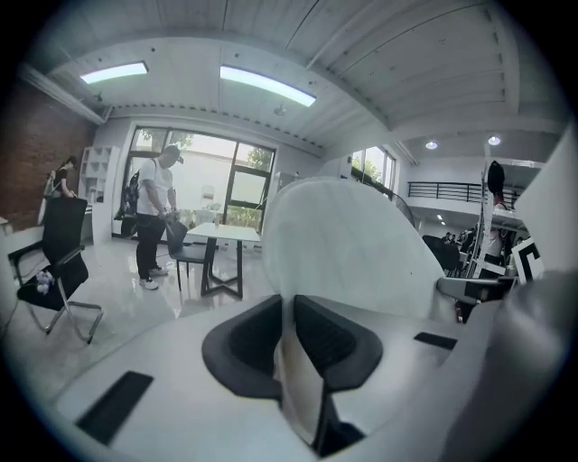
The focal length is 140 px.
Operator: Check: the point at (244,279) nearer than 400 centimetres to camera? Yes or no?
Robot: Yes
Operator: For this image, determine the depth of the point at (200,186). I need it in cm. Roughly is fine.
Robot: Maybe 294 centimetres.
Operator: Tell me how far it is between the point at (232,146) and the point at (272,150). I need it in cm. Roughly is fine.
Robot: I'd say 107 centimetres.
